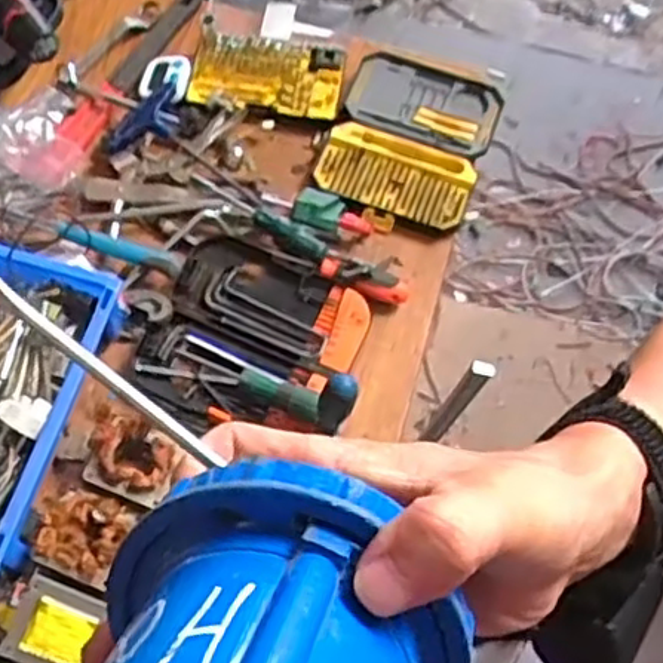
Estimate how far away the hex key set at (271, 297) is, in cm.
94.0
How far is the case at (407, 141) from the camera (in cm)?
106.2
